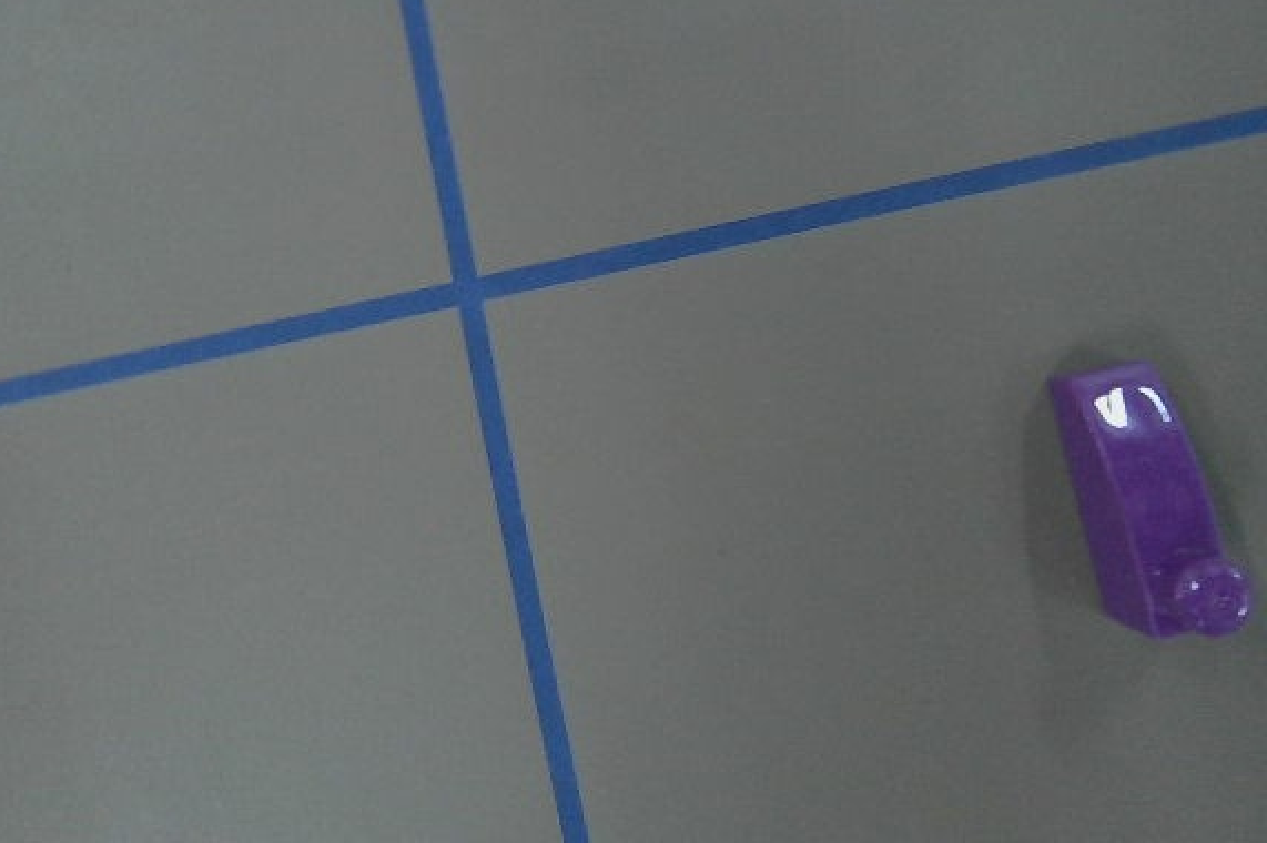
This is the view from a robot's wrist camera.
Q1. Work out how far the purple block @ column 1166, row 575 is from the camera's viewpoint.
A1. 36.6 centimeters.

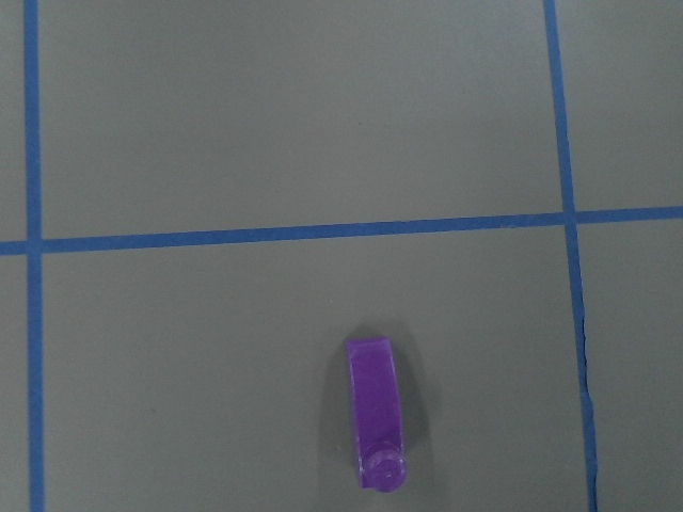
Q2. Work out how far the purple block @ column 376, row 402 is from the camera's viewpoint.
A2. 31.7 centimeters.

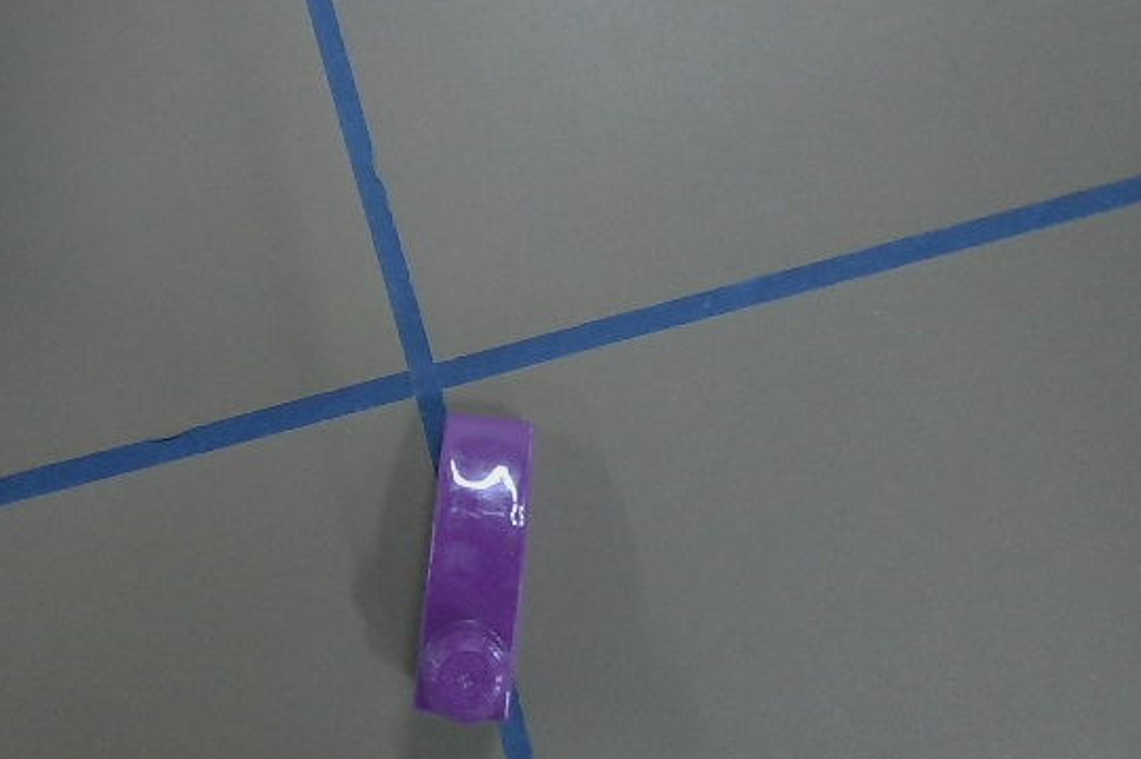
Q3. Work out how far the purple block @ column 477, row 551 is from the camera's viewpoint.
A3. 31.9 centimeters.

